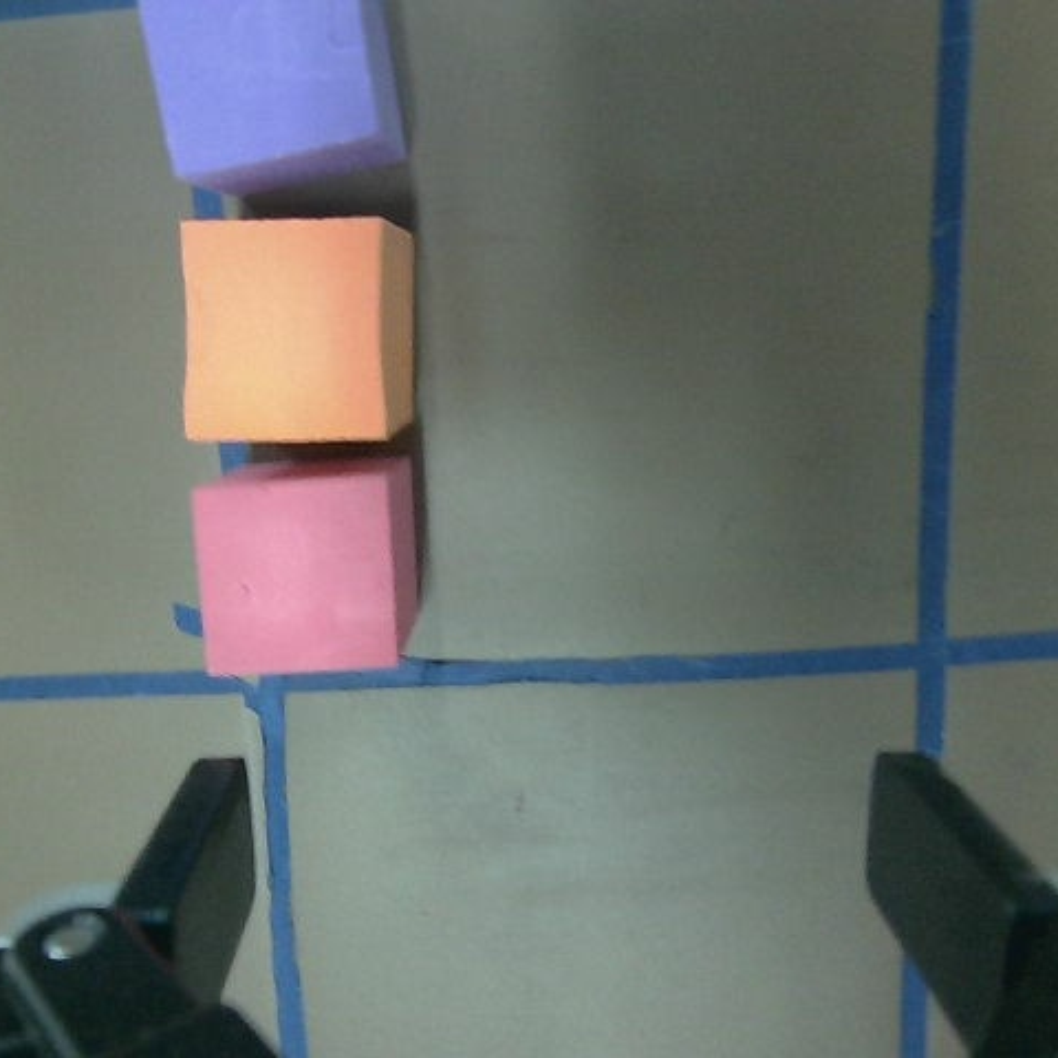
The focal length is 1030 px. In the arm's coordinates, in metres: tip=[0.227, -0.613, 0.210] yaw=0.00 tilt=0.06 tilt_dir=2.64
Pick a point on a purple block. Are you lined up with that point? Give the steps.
Purple block: pixel (278, 98)
Where the gripper would land: (561, 533)
Error right in the image ≈ -0.074 m
Error up in the image ≈ 0.131 m
Image right, in the arm's axes = (cos(yaw), sin(yaw)) = (cos(0.00), sin(0.00)) = (1.000, 0.000)
Image up, in the arm's axes = (-sin(yaw), cos(yaw)) = (0.000, 1.000)
Move = error right × image right + error up × image up = -0.074 × (1.000, 0.000) + 0.131 × (0.000, 1.000) = (-0.074, 0.131) m
Target = tip + move = (0.227, -0.613) + (-0.074, 0.131) = (0.153, -0.482) m
Length of the move = √((-0.074)² + 0.131²) = 0.150 m
Lined up (within 0.02 m)? 0.150 ≥ 0.02, so no
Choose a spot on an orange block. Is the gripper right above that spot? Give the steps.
Orange block: pixel (298, 303)
Where the gripper would land: (561, 533)
Error right in the image ≈ -0.072 m
Error up in the image ≈ 0.078 m
Image right, in the arm's axes = (cos(yaw), sin(yaw)) = (cos(0.00), sin(0.00)) = (1.000, 0.000)
Image up, in the arm's axes = (-sin(yaw), cos(yaw)) = (0.000, 1.000)
Move = error right × image right + error up × image up = -0.072 × (1.000, 0.000) + 0.078 × (0.000, 1.000) = (-0.072, 0.078) m
Target = tip + move = (0.227, -0.613) + (-0.072, 0.078) = (0.155, -0.535) m
Length of the move = √((-0.072)² + 0.078²) = 0.106 m
Lined up (within 0.02 m)? 0.106 ≥ 0.02, so no
